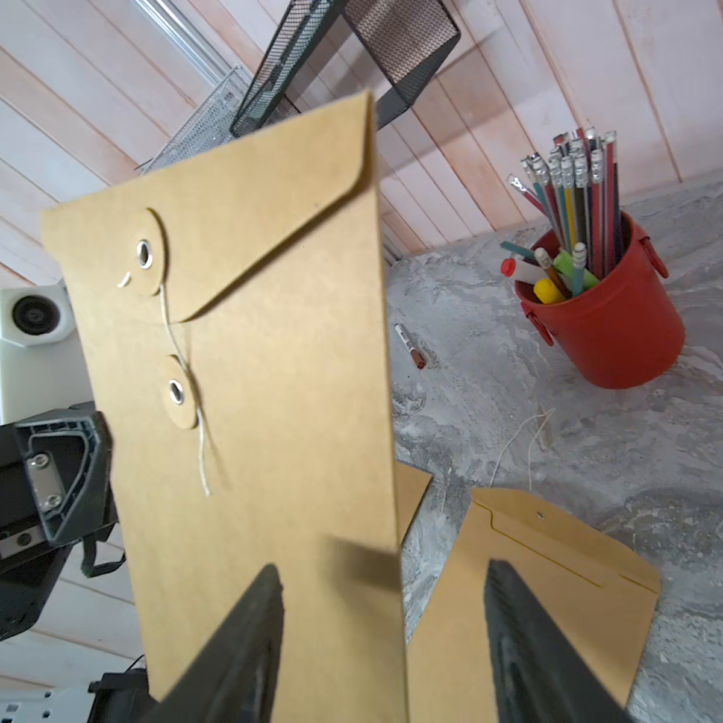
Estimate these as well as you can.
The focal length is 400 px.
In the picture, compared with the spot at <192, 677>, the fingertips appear higher.
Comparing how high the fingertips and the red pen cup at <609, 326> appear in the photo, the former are lower.
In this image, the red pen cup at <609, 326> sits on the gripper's right.
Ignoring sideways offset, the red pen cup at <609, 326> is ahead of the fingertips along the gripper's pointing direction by 9 in.
